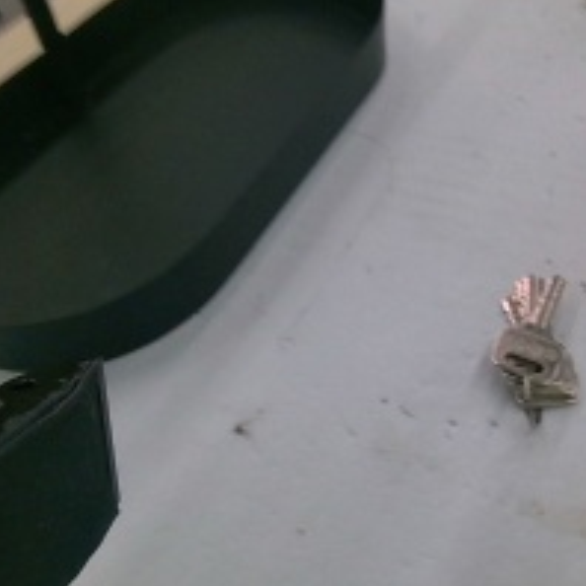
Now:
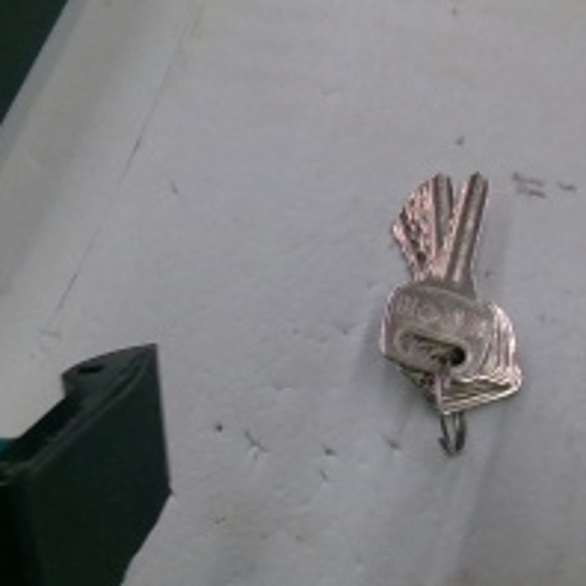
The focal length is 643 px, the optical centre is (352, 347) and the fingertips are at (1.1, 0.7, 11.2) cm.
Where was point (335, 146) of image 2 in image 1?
[470, 256]
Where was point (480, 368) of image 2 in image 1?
[554, 378]
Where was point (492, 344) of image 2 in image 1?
[562, 368]
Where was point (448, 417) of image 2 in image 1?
[530, 411]
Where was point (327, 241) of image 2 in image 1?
[460, 306]
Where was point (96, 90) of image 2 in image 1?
[327, 214]
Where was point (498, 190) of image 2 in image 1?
[571, 288]
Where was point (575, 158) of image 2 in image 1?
out of view
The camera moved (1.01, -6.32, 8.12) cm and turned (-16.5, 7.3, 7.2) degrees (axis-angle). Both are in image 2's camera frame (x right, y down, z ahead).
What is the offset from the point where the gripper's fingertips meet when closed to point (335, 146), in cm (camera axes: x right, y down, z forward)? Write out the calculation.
Match in image 1: (470, 256)
Lens distortion: small
With the camera's turn undone = (470, 256) rotated by (16.5, -7.3, -7.2) degrees = (368, 46)
Disparity in y = 46 - 146 = -100 px
Pixels from centre = 46 - 347 = -301 px
Depth = (focal length × move down - pixels from centre × move ahead) / disparity = (643 × (-6.32) - (-301) × 8.12) / (-100) = (-4063.76 - (-2444.12)) / (-100) = -1619.64 / (-100) = 16.2 cm
Right of the camera = (x - centre x) × depth / focal length = (335 - 352) × 16.2 / 643 = -0.4 cm
Down from the camera = (y - centre y) × depth / focal length = (146 - 347) × 16.2 / 643 = -5.1 cm
Offset = (right, down, depth) - fingertips = (-0.4, -5.1, 16.2) - (1.1, 0.7, 11.2) = (-1.5, -5.8, 5.0) cm
Between the fingers? no
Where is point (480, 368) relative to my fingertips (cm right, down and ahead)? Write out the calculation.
Match in image 1: (554, 378)
Lens distortion: small
With the camera's turn undone = (554, 378) rotated by (16.5, -7.3, -7.2) degrees = (462, 171)
Disparity in y = 171 - 368 = -197 px
Pixels from centre = 171 - 347 = -176 px
Depth = (focal length × move down - pixels from centre × move ahead) / disparity = (643 × (-6.32) - (-176) × 8.12) / (-197) = (-4063.76 - (-1429.12)) / (-197) = -2634.64 / (-197) = 13.4 cm
Right of the camera = (x - centre x) × depth / focal length = (480 - 352) × 13.4 / 643 = 2.7 cm
Down from the camera = (y - centre y) × depth / focal length = (368 - 347) × 13.4 / 643 = 0.4 cm
Offset = (right, down, depth) - fingertips = (2.7, 0.4, 13.4) - (1.1, 0.7, 11.2) = (1.6, -0.3, 2.2) cm
Between the fingers? no
